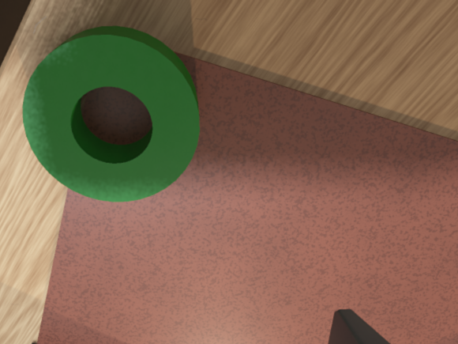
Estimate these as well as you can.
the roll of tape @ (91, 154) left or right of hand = Left.
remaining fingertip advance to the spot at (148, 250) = 4.1in.
